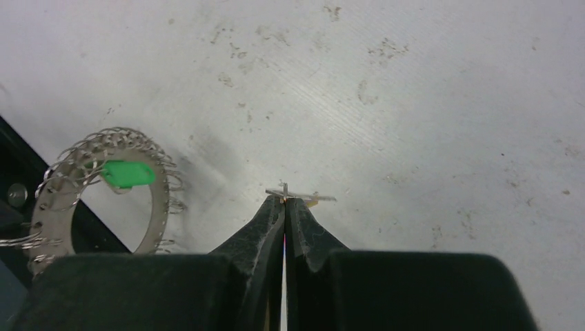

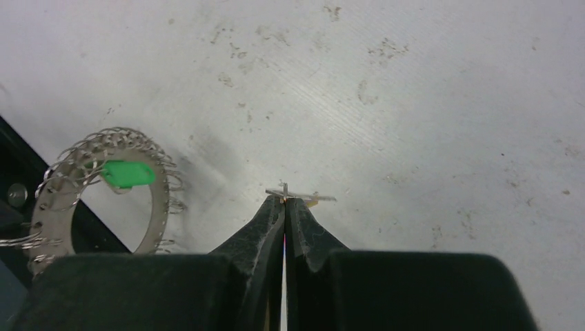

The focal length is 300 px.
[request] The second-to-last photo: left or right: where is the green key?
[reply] left
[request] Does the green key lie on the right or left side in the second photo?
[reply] left
